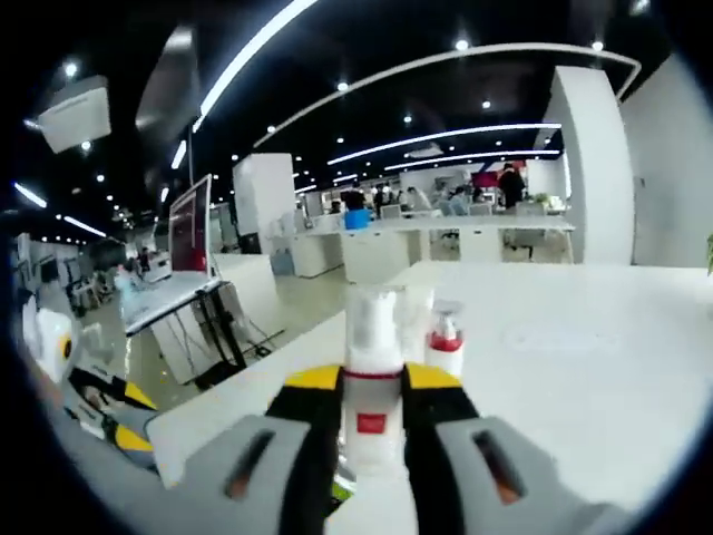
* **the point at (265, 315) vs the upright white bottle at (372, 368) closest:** upright white bottle at (372, 368)
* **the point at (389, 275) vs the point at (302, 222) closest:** point at (389, 275)
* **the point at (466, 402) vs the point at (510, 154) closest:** point at (466, 402)
